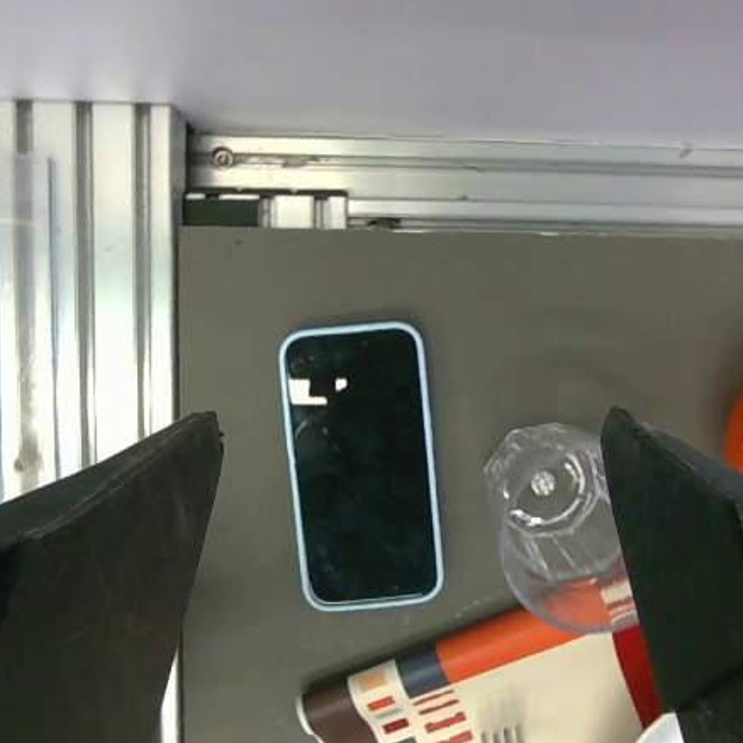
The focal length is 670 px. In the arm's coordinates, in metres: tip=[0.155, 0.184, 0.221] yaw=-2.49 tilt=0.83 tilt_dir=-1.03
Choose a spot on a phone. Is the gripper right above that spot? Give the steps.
Phone: pixel (363, 467)
Spot straight below the gripper: (370, 362)
Offset right in the picture ≈ -0.004 m
Offset up in the picture ≈ -0.056 m
Picture right, in the arm's axes = (cos(yaw), sin(yaw)) = (cos(-2.49), sin(-2.49)) = (-0.795, -0.606)
Picture up, in the arm's axes = (-sin(yaw), cos(yaw)) = (0.606, -0.795)
Move = offset right × picture right + offset up × picture up = -0.004 × (-0.795, -0.606) + (-0.056) × (0.606, -0.795) = (-0.031, 0.047) m
New position = tip + move = (0.155, 0.184) + (-0.031, 0.047) = (0.124, 0.231) m
Length of the move = √((-0.031)² + 0.047²) = 0.056 m
Lined up (within 0.02 m)? 0.056 ≥ 0.02, so no
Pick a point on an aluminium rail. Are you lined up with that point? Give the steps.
Aluminium rail: pixel (531, 189)
Spot straight below the gripper: (370, 362)
Offset right in the picture ≈ 0.097 m
Offset up in the picture ≈ 0.097 m
Picture right, in the arm's axes = (cos(yaw), sin(yaw)) = (cos(-2.49), sin(-2.49)) = (-0.795, -0.606)
Picture up, in the arm's axes = (-sin(yaw), cos(yaw)) = (0.606, -0.795)
Move = offset right × picture right + offset up × picture up = 0.097 × (-0.795, -0.606) + 0.097 × (0.606, -0.795) = (-0.018, -0.136) m
New position = tip + move = (0.155, 0.184) + (-0.018, -0.136) = (0.137, 0.048) m
Length of the move = √((-0.018)² + (-0.136)²) = 0.137 m
Lined up (within 0.02 m)? 0.137 ≥ 0.02, so no
